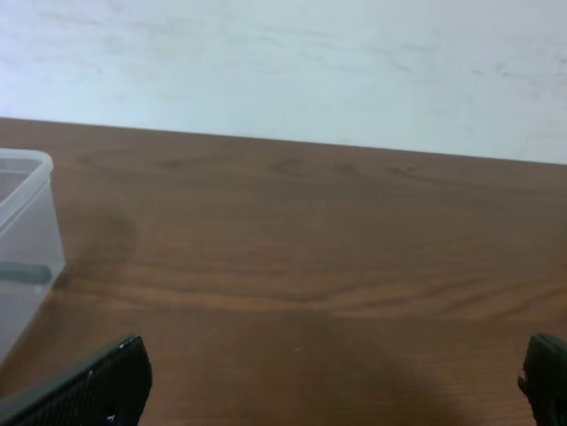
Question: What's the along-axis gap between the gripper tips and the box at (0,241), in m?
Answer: 0.138 meters

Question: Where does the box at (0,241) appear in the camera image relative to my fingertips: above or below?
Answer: above

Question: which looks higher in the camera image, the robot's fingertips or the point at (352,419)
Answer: the robot's fingertips

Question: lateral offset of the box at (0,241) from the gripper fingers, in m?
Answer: 0.198 meters to the left

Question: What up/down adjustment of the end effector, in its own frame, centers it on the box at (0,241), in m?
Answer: 0.039 meters down

